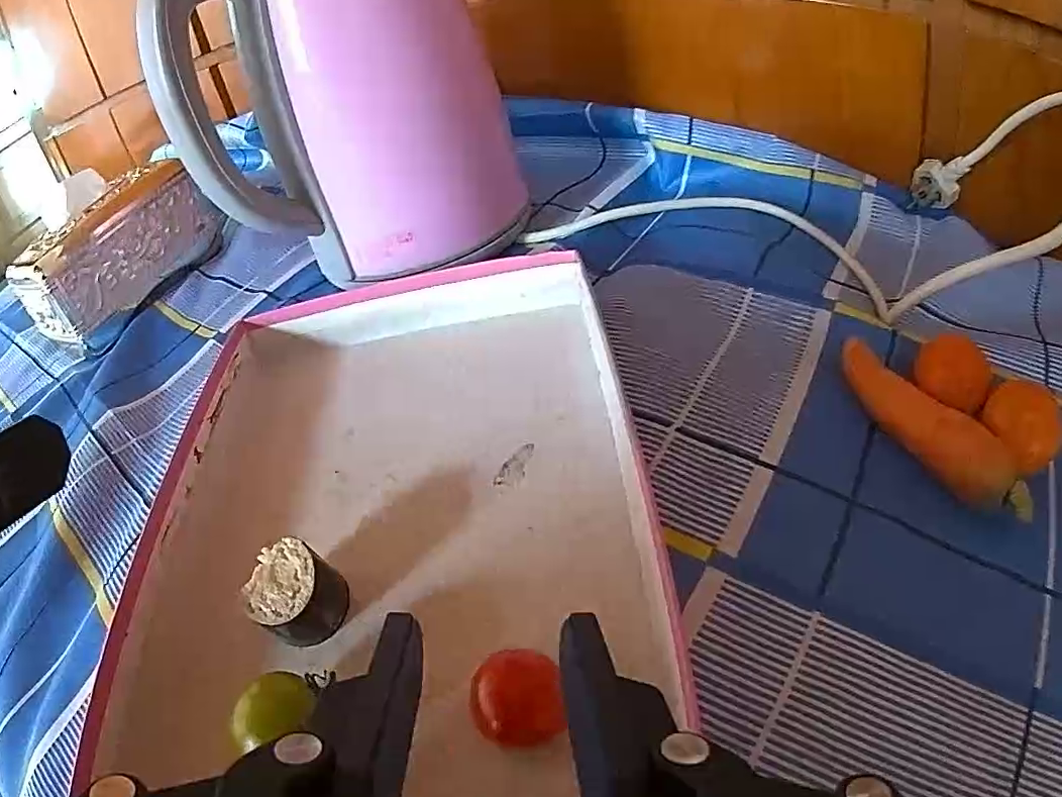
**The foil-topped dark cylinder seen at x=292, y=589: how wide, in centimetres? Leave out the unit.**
3.6

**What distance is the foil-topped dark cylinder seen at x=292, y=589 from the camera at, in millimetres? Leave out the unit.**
193

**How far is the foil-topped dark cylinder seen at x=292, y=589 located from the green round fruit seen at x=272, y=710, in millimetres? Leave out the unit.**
46

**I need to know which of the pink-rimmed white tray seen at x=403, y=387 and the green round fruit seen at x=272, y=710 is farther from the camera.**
pink-rimmed white tray

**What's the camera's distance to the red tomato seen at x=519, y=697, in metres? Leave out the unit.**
0.157

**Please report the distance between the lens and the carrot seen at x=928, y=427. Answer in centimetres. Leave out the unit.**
19.8

